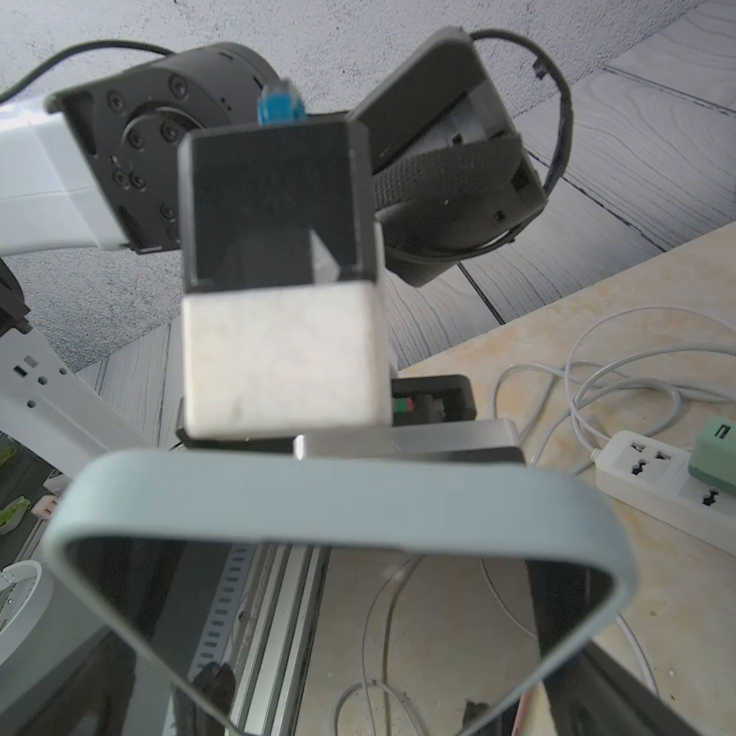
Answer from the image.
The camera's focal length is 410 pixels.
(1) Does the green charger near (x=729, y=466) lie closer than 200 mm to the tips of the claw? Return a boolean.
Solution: false
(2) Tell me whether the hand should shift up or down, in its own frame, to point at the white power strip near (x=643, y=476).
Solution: down
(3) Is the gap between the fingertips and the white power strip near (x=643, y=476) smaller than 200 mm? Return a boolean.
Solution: false
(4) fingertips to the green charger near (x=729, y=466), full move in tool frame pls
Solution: right by 268 mm, then down by 84 mm, then forward by 174 mm
